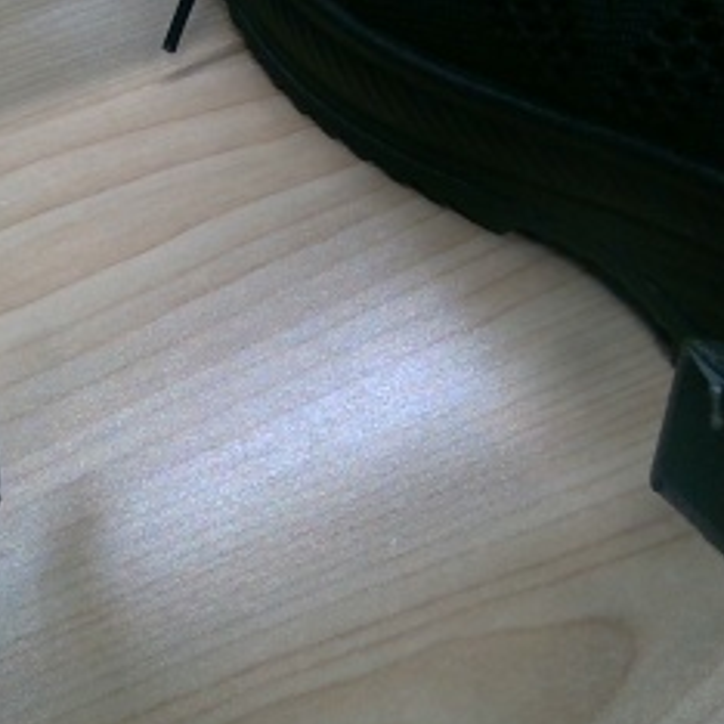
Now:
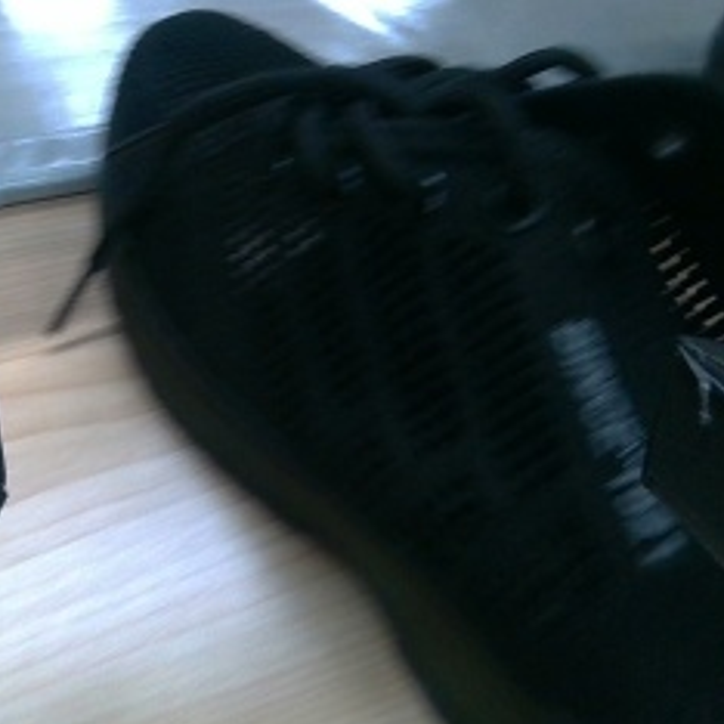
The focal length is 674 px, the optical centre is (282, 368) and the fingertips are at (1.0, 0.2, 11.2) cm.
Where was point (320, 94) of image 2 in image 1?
out of view
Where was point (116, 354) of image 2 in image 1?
[244, 74]
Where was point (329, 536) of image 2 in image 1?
[564, 233]
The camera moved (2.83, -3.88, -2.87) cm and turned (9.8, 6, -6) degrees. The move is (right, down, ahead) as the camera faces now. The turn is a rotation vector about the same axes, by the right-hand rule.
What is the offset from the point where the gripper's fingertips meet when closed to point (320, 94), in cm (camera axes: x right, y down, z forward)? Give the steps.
Match in image 1: out of view, so can't triangulate
Depth ≈ 16.8 cm
Right of the camera = (x − centre x) × depth ÷ focal length = (320 − 282) × 16.8 ÷ 674 = 0.9 cm
Down from the camera = (y − centre y) × depth ÷ focal length = (94 − 368) × 16.8 ÷ 674 = -6.8 cm
From the fingertips = (right, down, depth) − fingertips = (0.9, -6.8, 16.8) − (1.0, 0.2, 11.2) = (-0.1, -7.0, 5.6) cm
Between the fingers? no
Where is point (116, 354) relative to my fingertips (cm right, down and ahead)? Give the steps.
Match in image 1: (244, 74)
Lens distortion: small
With the camera's turn undone = (244, 74) rotated by (-9.8, -6, 6) degrees = (200, 195)
Shift in y = 195 − 354 = -159 px
Pixels from centre = 195 − 368 = -173 px
Depth = (focal length × move down − pixels from centre × move ahead) ÷ shift = (674 × (-3.88) − (-173) × (-2.87)) ÷ (-159) = (-2615.12 − 496.51) ÷ (-159) = -3111.63 ÷ (-159) = 19.6 cm
Right of the camera = (x − centre x) × depth ÷ focal length = (116 − 282) × 19.6 ÷ 674 = -4.8 cm
Down from the camera = (y − centre y) × depth ÷ focal length = (354 − 368) × 19.6 ÷ 674 = -0.4 cm
From the fingertips = (right, down, depth) − fingertips = (-4.8, -0.4, 19.6) − (1.0, 0.2, 11.2) = (-5.8, -0.6, 8.4) cm
Between the fingers? no
